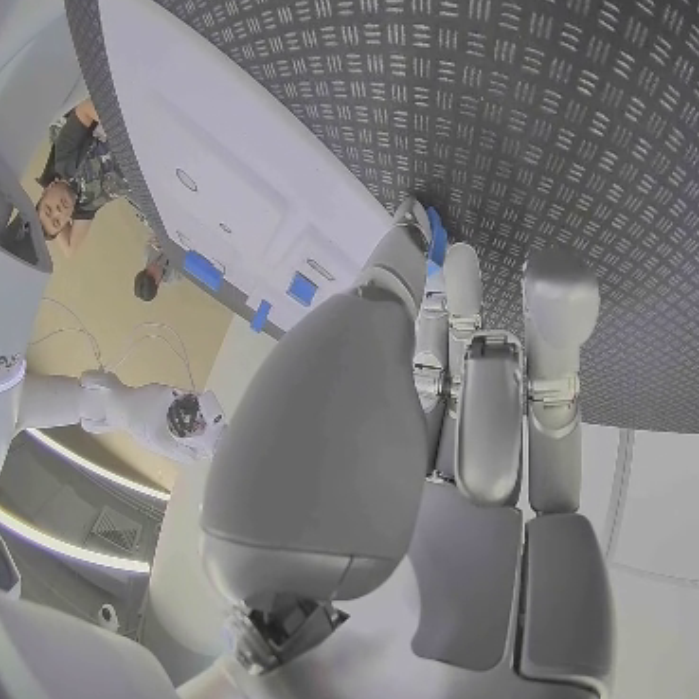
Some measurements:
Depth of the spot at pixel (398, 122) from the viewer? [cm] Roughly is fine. 9
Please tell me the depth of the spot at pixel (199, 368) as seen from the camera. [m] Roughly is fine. 1.62
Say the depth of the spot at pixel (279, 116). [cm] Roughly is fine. 10
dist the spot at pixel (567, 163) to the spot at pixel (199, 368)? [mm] 1910
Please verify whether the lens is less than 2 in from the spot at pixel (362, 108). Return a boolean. False
